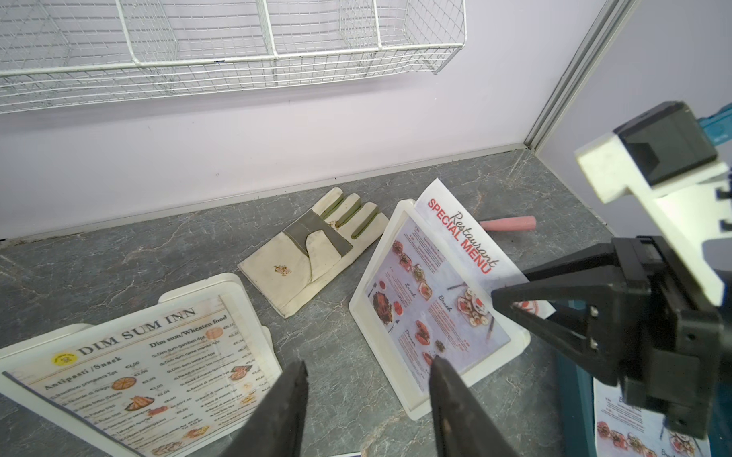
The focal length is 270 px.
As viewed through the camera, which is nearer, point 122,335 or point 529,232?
point 122,335

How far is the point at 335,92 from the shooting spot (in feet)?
1.613

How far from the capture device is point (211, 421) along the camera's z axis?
30.7 cm

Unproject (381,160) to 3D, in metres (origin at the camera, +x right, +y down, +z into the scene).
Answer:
(0.037, -0.151, 0.641)

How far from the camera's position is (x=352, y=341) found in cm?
41.1

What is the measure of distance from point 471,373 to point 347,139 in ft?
1.501

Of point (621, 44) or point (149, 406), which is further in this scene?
point (621, 44)

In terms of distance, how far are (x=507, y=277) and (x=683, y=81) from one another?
24.26 inches

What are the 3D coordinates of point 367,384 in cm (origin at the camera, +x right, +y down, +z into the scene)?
(0.2, 20.2, 37.9)

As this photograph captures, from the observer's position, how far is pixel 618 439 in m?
0.363

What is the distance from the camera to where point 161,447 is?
11.55 inches

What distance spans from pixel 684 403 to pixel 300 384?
7.64 inches

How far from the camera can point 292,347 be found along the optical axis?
15.67 inches

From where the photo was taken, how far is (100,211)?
1.634 ft

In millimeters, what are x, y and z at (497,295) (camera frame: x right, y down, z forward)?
(97, 46, 202)

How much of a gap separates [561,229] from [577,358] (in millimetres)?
503

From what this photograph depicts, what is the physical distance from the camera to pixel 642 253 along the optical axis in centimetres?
16.6

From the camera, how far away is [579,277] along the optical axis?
16.3cm

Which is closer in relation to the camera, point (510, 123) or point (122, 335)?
point (122, 335)

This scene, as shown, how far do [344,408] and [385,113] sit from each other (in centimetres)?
49.0

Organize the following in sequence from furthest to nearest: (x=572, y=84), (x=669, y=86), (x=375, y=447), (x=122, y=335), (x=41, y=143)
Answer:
(x=572, y=84), (x=669, y=86), (x=41, y=143), (x=375, y=447), (x=122, y=335)

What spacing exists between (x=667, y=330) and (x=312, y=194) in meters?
0.522

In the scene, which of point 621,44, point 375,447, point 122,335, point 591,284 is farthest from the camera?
point 621,44
